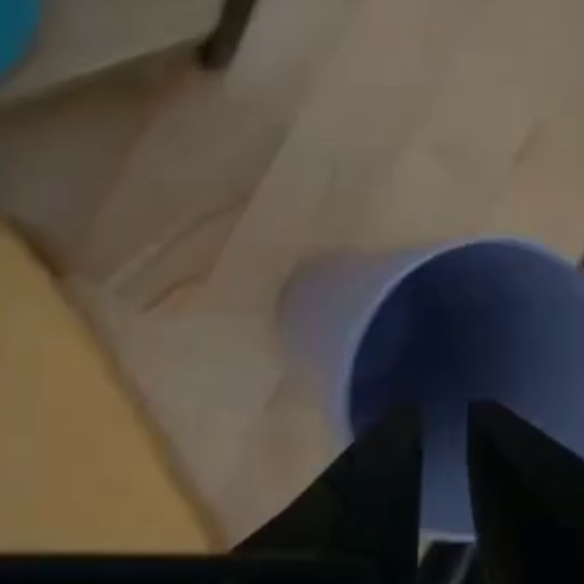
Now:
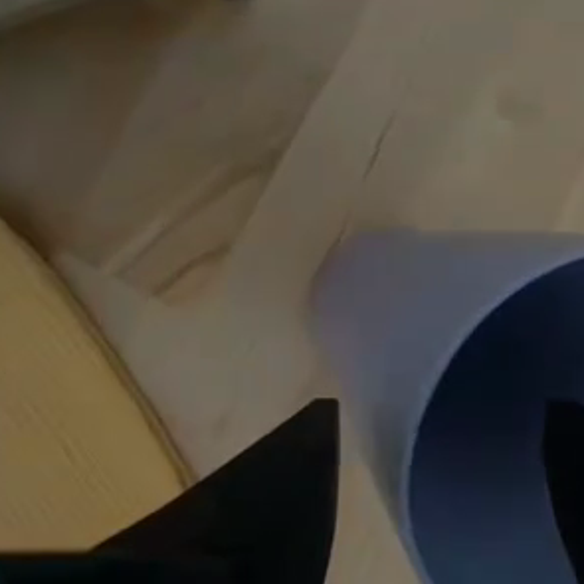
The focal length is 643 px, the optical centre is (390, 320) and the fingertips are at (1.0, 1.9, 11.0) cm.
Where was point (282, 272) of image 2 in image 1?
[253, 288]
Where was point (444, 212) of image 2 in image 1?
[388, 235]
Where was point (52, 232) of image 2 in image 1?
[63, 258]
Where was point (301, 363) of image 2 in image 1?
[271, 363]
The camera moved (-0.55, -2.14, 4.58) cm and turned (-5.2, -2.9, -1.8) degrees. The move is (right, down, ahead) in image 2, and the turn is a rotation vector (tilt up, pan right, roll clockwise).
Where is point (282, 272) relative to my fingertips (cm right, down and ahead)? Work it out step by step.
Match in image 1: (253, 288)
Lens distortion: small
Corrected for the turn = (253, 288) rotated by (5.2, 2.9, 1.8) degrees = (288, 226)
Disparity in y = 226 − 272 = -46 px
Pixels from centre = 226 − 320 = -94 px
Depth = (focal length × move down − pixels from centre × move ahead) ÷ disparity = (643 × (-2.14) − (-94) × 4.58) ÷ (-46) = (-1376.02 − (-430.52)) ÷ (-46) = -945.5 ÷ (-46) = 20.6 cm
Right of the camera = (x − centre x) × depth ÷ focal length = (282 − 390) × 20.6 ÷ 643 = -3.5 cm
Down from the camera = (y − centre y) × depth ÷ focal length = (272 − 320) × 20.6 ÷ 643 = -1.5 cm
From the fingertips = (right, down, depth) − fingertips = (-3.5, -1.5, 20.6) − (1.0, 1.9, 11.0) = (-4.5, -3.4, 9.6) cm
Would the fingertips close on that exact spot? no
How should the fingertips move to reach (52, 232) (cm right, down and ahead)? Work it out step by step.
Match in image 1: (63, 258)
Lens distortion: small
Corrected for the turn = (63, 258) rotated by (5.2, 2.9, 1.8) degrees = (102, 191)
Disparity in x = 102 − 52 = 50 px
Pixels from centre = 102 − 390 = -288 px
Depth = (focal length × move right − pixels from centre × move ahead) ÷ disparity = (643 × (-0.55) − (-288) × 4.58) ÷ 50 = (-353.65 − (-1319.04)) ÷ 50 = 965.39 ÷ 50 = 19.3 cm
Right of the camera = (x − centre x) × depth ÷ focal length = (52 − 390) × 19.3 ÷ 643 = -10.1 cm
Down from the camera = (y − centre y) × depth ÷ focal length = (232 − 320) × 19.3 ÷ 643 = -2.6 cm
From the fingertips = (right, down, depth) − fingertips = (-10.1, -2.6, 19.3) − (1.0, 1.9, 11.0) = (-11.1, -4.5, 8.3) cm
Would the fingertips close on that exact spot? no
